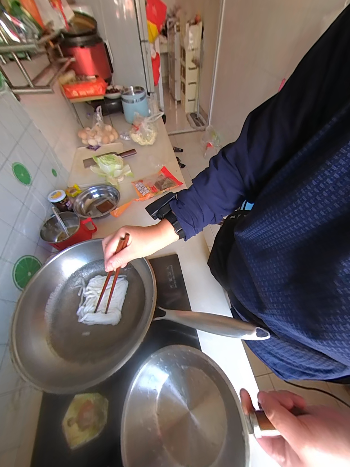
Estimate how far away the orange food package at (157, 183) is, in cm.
80.8
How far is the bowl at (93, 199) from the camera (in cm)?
74.4
